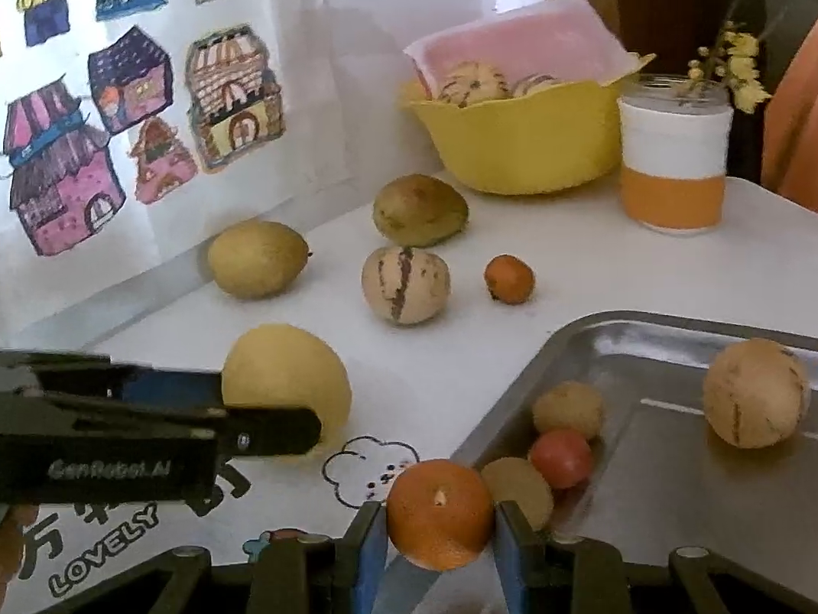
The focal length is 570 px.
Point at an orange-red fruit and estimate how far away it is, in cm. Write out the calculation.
Location: (439, 505)
Opposite edges: (437, 459), (442, 570)
Apparent size = √((442 − 437)² + (570 − 459)²) = 111 px
Actual size ≈ 2.8 cm
Depth = focal length × actual size ÷ apparent size = 570 × 2.8 ÷ 111 = 14.4 cm
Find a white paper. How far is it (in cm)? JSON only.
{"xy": [2, 274], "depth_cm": 29.0}
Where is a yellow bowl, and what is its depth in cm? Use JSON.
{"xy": [554, 139], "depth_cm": 39.0}
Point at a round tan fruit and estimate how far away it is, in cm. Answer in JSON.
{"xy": [758, 391], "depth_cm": 19.5}
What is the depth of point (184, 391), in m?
0.229
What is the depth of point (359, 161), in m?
0.479
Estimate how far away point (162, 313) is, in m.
0.384
